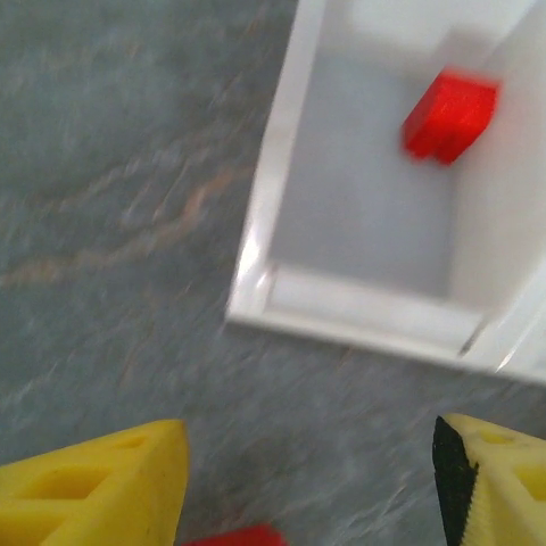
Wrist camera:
If the goal is to get the white plastic three-compartment tray near (519,261) farther from the photo's vertical midline, should I tap its left or right side?

left

If the photo were rotated 180 degrees, which side would the small red plastic lego brick near (456,108) end up on, right or left?

left

